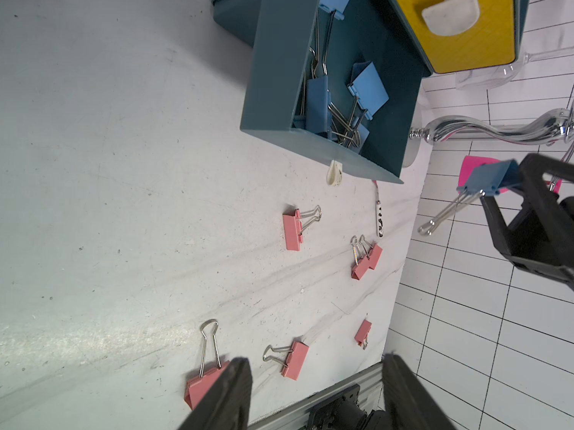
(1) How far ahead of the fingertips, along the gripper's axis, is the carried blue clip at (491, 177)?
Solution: ~0.117 m.
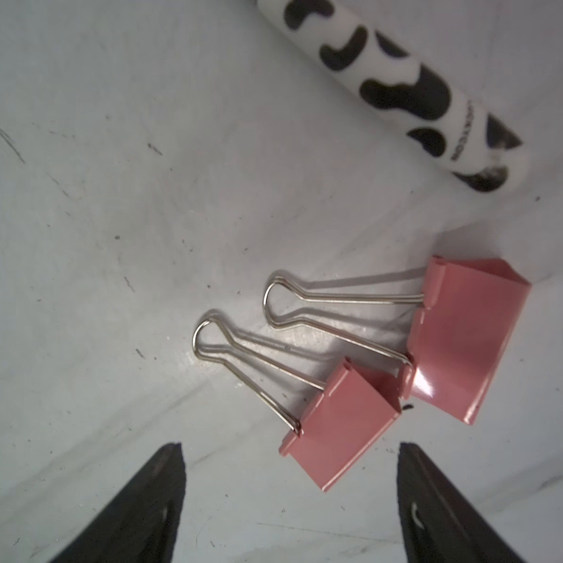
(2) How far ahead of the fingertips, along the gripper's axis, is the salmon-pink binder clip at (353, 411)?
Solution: ~0.021 m.
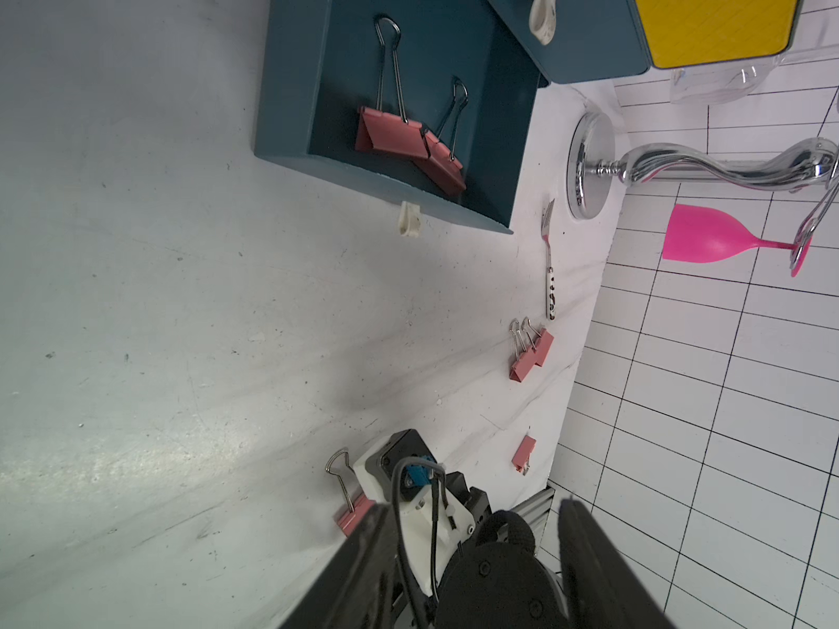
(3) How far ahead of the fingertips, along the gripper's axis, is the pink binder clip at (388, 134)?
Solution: ~0.209 m.
